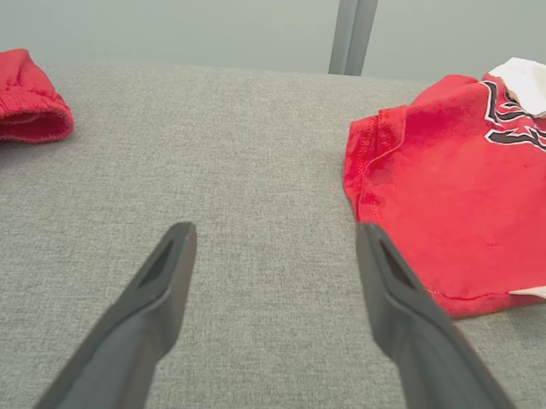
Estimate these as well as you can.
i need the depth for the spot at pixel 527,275 21.9 cm
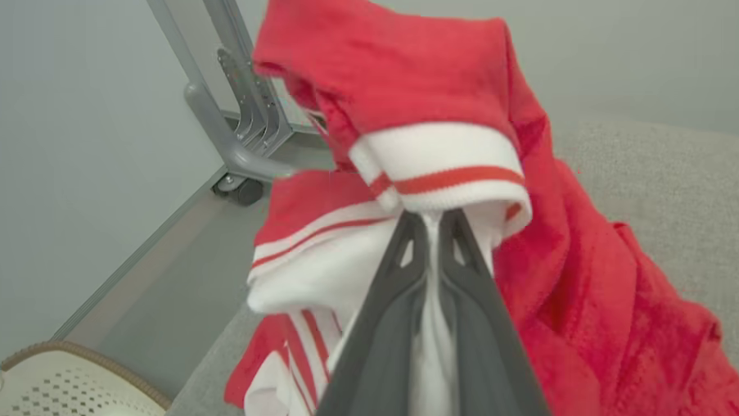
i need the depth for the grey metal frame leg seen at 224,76 80.8 cm
